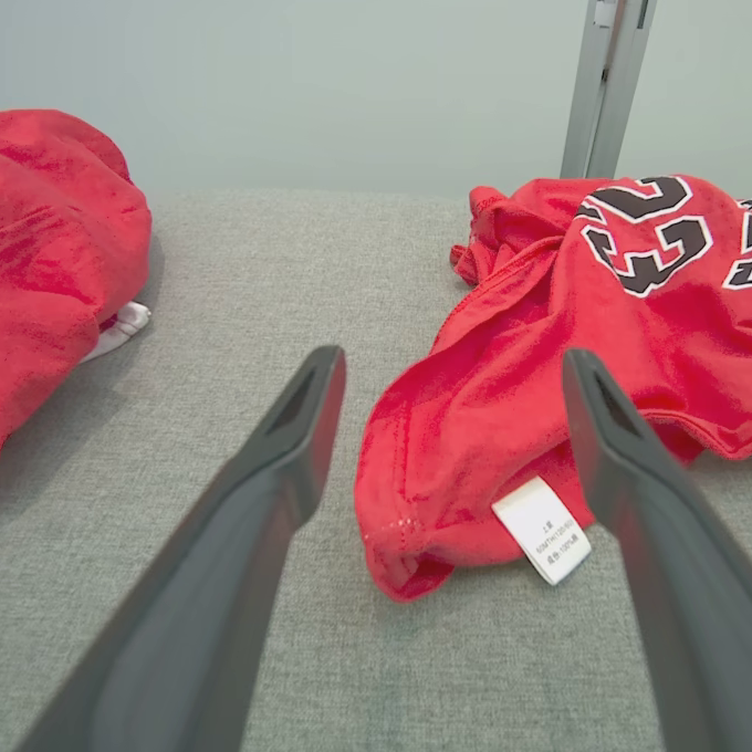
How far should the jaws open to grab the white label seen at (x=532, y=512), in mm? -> 32
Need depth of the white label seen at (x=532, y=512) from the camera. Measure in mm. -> 190
